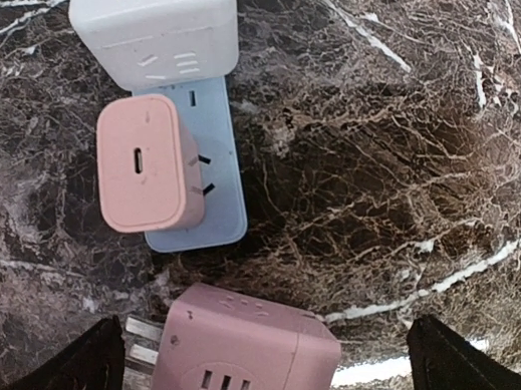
Prompt: Making a two-panel strip of the pink plug and the pink cube @ column 252, row 344 arranged as they are in the photo, which panel goes on the right, the pink cube @ column 252, row 344 or the pink plug? Return JSON.
Response: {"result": "the pink cube"}

Prompt: Say someone nudges the pink plug straight away from the middle of the picture. Would it slide right or left? Return JSON.
Response: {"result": "left"}

Prompt: A horizontal line sweeps down the photo from the top edge. Which of the light-blue strip or the pink cube @ column 252, row 344 does it touch first? Return JSON.
Response: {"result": "the light-blue strip"}

Prompt: Suppose the gripper picks items starting from the bottom of the frame and working up. Which of the pink cube @ column 252, row 344 or the pink plug does it pick second? Return JSON.
Response: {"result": "the pink plug"}

